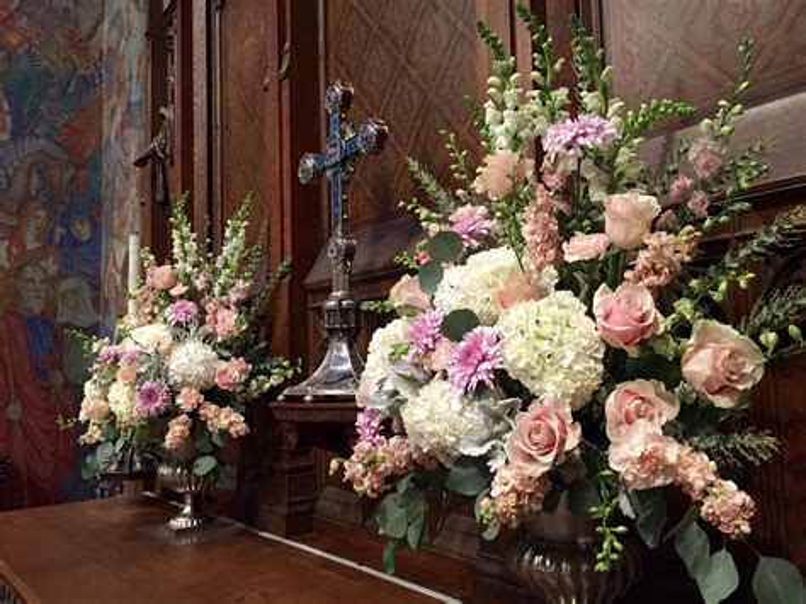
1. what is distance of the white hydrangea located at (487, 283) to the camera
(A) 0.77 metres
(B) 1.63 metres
(B) 1.63 metres
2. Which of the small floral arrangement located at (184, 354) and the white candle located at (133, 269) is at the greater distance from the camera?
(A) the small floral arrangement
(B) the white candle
(B) the white candle
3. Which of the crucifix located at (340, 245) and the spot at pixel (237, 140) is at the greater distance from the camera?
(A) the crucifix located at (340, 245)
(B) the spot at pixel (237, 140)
(B) the spot at pixel (237, 140)
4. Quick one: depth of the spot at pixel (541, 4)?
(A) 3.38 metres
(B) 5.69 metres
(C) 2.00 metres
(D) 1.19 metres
(C) 2.00 metres
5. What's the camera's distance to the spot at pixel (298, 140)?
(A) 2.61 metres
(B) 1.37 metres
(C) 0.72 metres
(A) 2.61 metres
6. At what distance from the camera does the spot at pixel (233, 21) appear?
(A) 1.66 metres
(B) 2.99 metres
(B) 2.99 metres
